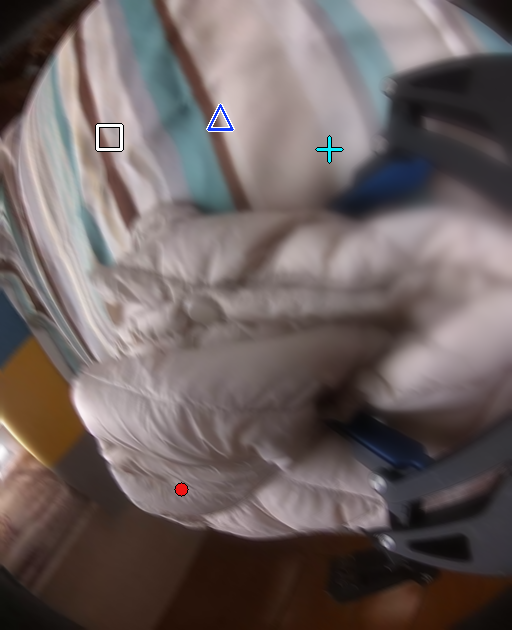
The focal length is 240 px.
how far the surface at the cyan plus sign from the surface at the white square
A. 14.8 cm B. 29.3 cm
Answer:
A
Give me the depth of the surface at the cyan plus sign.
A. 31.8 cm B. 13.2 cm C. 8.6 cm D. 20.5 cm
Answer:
C
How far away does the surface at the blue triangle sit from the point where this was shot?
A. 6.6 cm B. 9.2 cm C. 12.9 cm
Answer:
B
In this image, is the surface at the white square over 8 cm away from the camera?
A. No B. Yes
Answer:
B
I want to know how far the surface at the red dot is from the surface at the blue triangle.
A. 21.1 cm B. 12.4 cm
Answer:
A
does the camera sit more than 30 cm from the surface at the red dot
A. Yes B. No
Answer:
B
